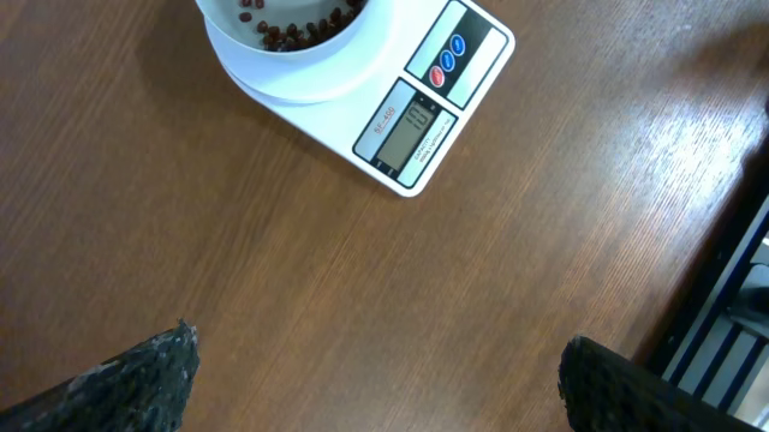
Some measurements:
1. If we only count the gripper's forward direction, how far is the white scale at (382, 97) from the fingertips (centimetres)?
The white scale at (382, 97): 23.3cm.
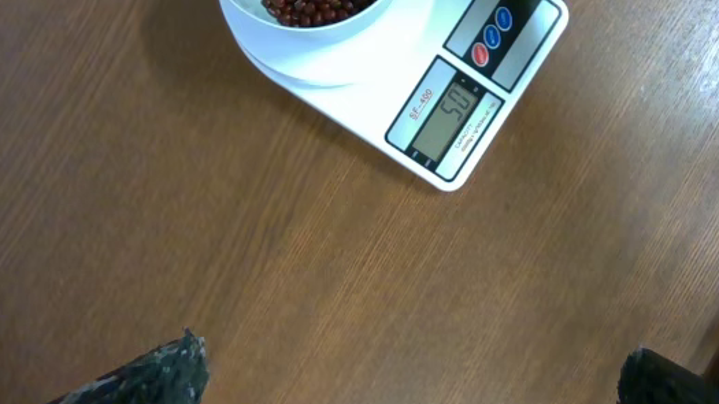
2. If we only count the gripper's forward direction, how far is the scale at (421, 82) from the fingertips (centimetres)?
The scale at (421, 82): 23.3cm.
